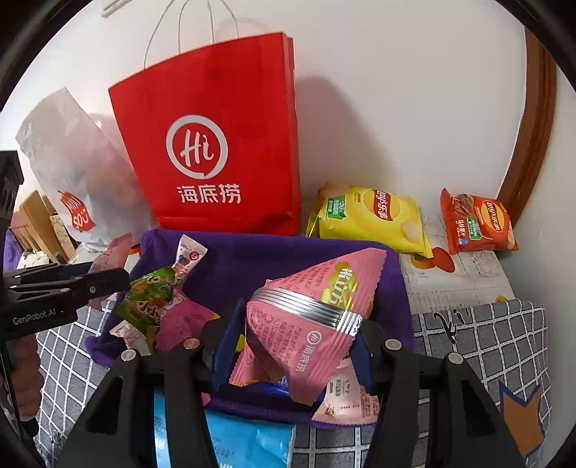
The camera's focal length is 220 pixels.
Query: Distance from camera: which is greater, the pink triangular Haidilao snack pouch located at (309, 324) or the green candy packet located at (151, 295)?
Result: The green candy packet
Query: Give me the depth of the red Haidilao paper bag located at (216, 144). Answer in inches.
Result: About 8.6 inches
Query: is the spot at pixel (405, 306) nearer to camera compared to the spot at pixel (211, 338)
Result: No
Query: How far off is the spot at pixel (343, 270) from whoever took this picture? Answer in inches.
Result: About 3.7 inches
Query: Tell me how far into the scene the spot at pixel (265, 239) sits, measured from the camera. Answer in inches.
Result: About 11.1 inches
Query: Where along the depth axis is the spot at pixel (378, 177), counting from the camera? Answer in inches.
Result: About 14.0 inches
